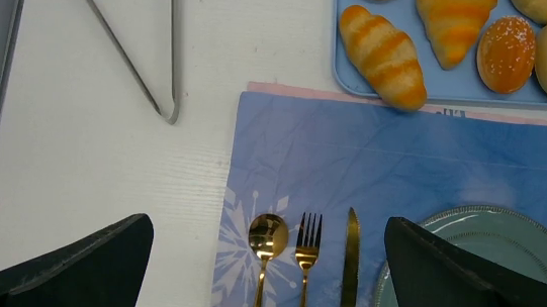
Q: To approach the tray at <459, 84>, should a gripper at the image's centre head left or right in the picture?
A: right
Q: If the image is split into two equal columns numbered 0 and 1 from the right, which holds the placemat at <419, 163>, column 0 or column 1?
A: column 0
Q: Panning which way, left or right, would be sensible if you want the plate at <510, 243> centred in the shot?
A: right
